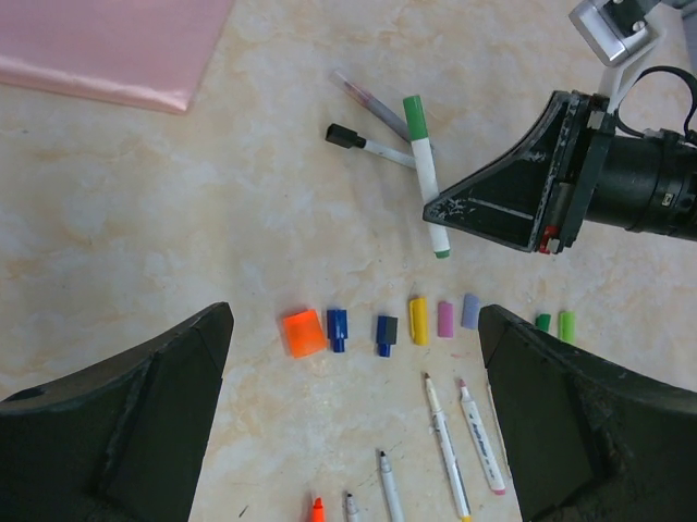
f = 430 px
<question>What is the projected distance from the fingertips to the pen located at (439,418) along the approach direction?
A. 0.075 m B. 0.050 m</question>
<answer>B.</answer>
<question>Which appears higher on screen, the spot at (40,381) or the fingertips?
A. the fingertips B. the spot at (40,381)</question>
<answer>A.</answer>
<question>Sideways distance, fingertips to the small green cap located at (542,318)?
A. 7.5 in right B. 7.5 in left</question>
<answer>A.</answer>
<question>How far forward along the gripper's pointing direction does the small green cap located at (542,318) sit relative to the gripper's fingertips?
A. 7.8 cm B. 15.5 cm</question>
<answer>B.</answer>
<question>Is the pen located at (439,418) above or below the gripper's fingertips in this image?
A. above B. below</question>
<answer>B.</answer>
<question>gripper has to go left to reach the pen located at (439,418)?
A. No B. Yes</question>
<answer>A.</answer>
